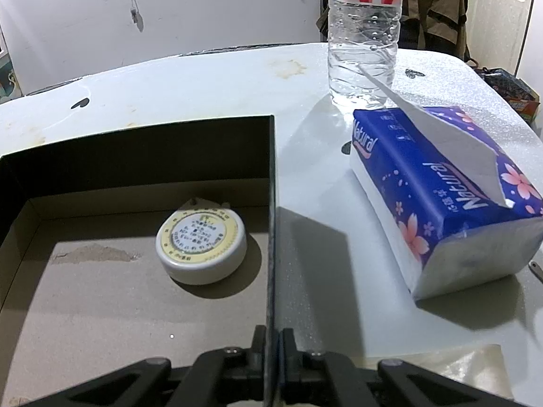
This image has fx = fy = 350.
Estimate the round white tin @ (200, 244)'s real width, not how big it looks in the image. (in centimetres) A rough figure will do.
5 cm
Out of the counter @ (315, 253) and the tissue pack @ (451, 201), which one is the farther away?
the counter
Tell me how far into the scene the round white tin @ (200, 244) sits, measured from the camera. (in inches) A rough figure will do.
7 in
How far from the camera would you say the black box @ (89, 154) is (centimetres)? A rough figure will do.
19 cm
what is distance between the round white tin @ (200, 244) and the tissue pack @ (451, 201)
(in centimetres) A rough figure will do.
13 cm
